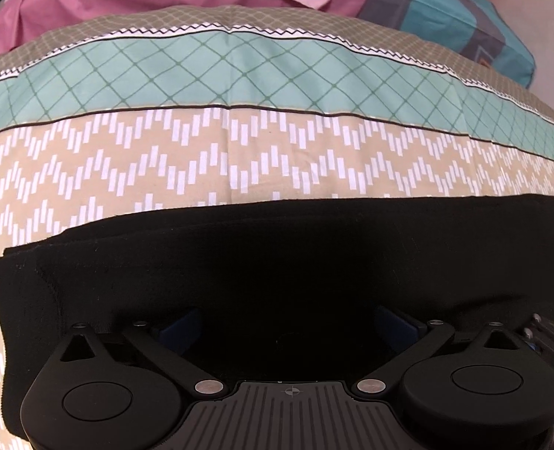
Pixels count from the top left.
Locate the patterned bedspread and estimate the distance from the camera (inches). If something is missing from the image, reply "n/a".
<242, 162>, 7.1 in
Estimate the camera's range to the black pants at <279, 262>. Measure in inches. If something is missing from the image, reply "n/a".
It's 5.7 in away.
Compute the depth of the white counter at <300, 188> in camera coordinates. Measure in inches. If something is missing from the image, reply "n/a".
n/a
